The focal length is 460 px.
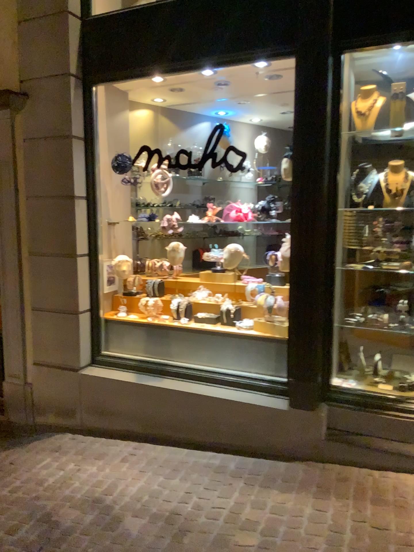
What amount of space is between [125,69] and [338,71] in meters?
1.62

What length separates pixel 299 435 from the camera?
3113 mm

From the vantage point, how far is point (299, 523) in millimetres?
2420

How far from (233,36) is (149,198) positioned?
65.6 inches

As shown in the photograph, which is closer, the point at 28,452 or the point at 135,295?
the point at 28,452

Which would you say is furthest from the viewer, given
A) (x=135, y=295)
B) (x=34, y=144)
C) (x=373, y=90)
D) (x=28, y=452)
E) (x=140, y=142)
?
(x=140, y=142)

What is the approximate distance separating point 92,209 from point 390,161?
2.37 m

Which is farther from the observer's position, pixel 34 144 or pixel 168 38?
pixel 34 144

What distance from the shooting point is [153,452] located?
10.9 feet

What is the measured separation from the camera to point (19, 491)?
295 centimetres

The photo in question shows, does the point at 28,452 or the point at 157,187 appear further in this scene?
the point at 157,187

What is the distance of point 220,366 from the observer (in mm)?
3637

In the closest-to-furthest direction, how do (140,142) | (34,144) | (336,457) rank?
(336,457), (34,144), (140,142)

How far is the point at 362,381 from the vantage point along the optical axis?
3.33 m

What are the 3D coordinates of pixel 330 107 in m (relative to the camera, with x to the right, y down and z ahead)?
(0.81, -1.06, 2.98)

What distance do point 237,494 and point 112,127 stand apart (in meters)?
3.22

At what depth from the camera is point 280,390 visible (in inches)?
132

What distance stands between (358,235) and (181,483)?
6.84ft

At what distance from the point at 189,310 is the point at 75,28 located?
246 centimetres

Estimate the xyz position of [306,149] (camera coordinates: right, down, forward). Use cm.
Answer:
(64, -78, 293)

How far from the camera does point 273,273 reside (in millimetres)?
3816

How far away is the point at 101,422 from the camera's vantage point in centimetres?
382

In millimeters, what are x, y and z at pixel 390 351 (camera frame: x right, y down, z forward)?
(1420, 629, 3518)
